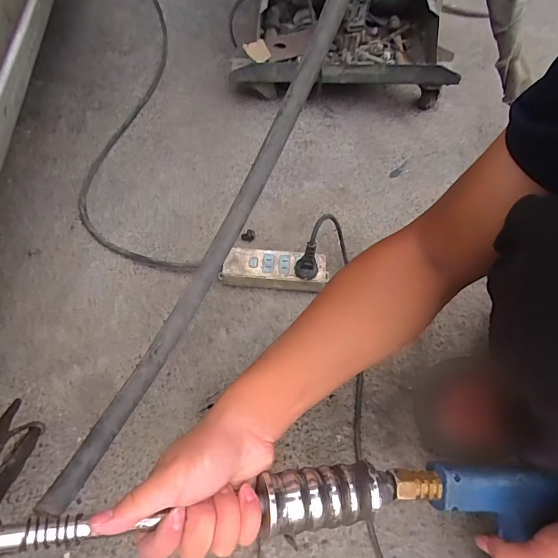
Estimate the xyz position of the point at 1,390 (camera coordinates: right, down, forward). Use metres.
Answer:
(-0.360, 0.144, 0.510)

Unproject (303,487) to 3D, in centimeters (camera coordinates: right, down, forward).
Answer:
(2.0, 17.1, 32.3)

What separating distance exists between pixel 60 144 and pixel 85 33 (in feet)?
1.280

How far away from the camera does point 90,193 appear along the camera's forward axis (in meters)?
0.689

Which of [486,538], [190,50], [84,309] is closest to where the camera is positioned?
[486,538]

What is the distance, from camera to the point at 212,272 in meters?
0.414

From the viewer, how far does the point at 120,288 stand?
0.593 m

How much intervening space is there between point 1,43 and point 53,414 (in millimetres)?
420

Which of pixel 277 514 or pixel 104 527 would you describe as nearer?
pixel 104 527

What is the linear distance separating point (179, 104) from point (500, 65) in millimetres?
594

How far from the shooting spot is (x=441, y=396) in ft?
1.764

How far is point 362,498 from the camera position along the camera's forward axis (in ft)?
1.075

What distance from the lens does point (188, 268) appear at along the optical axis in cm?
61.0

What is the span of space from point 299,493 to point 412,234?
24.6 cm

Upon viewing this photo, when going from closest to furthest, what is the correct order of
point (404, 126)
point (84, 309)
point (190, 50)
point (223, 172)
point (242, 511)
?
point (242, 511)
point (84, 309)
point (223, 172)
point (404, 126)
point (190, 50)

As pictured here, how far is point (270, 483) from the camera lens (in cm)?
32.1

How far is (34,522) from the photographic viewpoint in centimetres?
27.1

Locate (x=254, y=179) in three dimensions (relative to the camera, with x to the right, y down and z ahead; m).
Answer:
(-0.026, -0.106, 0.413)

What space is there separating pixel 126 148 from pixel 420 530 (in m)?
0.777

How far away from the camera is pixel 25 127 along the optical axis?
2.522ft

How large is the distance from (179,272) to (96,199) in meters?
0.224

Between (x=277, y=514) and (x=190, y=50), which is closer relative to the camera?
(x=277, y=514)

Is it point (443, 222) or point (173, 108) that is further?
point (173, 108)
